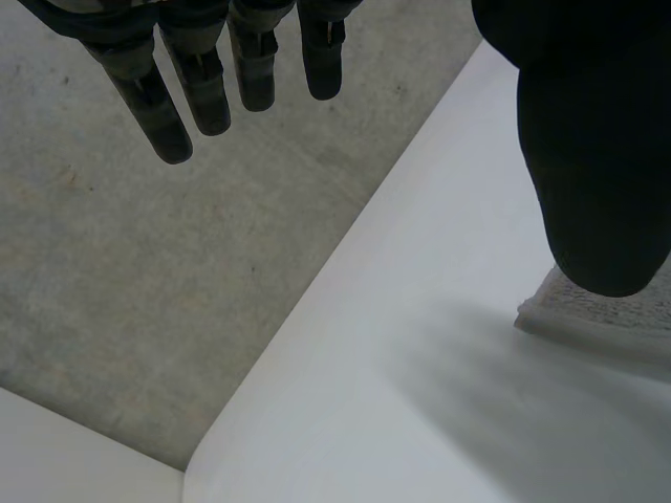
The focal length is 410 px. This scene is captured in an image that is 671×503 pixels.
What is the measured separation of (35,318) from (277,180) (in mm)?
432

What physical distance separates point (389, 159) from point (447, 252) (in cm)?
39.1

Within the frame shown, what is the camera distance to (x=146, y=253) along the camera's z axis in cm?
65.9

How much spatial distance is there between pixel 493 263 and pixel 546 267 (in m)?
0.054

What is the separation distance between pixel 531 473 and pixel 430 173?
0.433 m

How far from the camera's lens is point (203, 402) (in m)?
0.712

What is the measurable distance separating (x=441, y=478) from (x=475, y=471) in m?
0.026

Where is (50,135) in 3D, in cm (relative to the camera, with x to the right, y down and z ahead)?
(-42.3, -17.7, 60.4)

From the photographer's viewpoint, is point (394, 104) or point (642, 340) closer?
point (642, 340)

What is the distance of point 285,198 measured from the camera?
2.348 feet

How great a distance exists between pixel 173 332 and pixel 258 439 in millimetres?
267

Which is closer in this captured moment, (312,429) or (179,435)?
(312,429)

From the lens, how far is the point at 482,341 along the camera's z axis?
0.299 m

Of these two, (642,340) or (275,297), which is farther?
(275,297)

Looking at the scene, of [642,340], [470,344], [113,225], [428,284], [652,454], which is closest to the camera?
[652,454]

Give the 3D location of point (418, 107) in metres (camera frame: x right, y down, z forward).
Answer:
(0.154, -0.277, 0.769)

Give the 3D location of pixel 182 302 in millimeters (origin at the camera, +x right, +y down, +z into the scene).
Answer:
(-256, 79, 684)

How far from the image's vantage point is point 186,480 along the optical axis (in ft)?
2.167

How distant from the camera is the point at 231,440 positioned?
591mm

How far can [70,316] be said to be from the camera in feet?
2.091

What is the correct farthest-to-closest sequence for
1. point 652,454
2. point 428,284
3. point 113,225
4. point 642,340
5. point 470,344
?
point 113,225, point 428,284, point 470,344, point 642,340, point 652,454

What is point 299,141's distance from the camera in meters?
0.712

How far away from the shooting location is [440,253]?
0.420 m
